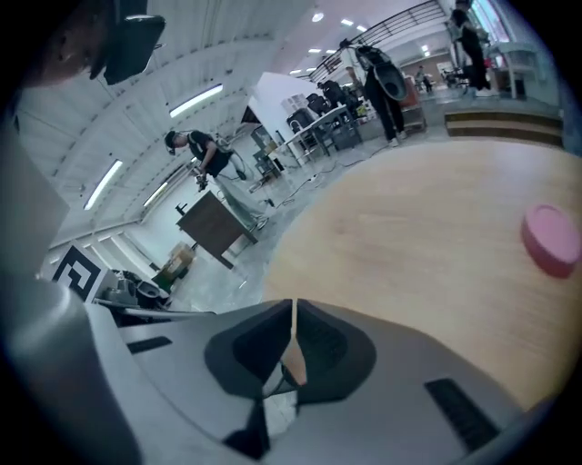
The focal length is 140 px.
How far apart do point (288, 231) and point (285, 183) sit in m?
2.94

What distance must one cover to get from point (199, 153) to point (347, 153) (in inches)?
85.61

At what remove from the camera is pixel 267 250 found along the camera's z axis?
49.56 inches

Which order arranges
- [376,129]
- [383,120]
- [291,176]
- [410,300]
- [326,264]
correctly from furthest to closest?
[291,176], [376,129], [383,120], [326,264], [410,300]

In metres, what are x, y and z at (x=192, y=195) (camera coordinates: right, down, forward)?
(-4.053, -1.497, 4.638)

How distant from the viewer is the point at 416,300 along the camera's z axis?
0.294 ft

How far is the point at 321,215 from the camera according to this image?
0.905ft

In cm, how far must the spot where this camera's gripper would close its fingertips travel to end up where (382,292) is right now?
9.2

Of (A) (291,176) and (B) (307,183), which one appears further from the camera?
(A) (291,176)

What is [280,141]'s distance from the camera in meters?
3.81

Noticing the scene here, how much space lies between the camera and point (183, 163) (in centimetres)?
398.4

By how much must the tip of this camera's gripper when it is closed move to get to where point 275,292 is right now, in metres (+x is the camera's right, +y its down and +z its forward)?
(-0.023, 0.038, 0.092)

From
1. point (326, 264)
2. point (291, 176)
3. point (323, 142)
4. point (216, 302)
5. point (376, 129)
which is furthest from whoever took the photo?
point (291, 176)

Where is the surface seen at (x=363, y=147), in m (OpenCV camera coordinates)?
(1.119, -1.401, 1.897)

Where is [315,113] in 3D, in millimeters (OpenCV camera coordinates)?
(537, -3129, 2917)

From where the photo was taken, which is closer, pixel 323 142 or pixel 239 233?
pixel 239 233

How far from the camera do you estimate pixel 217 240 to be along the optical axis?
128.7 centimetres

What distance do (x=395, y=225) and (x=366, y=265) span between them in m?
0.07

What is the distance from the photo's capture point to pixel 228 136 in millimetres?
4552

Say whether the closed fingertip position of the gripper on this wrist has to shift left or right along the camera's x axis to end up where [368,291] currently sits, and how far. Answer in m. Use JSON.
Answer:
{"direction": "right", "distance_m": 0.082}

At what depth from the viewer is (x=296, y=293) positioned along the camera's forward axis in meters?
0.18

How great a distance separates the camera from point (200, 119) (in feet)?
8.66

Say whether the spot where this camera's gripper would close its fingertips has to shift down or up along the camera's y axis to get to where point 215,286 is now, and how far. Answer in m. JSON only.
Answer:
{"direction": "down", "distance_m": 0.546}

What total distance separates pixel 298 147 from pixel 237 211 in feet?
9.06

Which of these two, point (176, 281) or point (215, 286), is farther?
point (176, 281)

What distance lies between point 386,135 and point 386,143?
164 millimetres

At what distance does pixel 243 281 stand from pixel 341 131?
3.04m
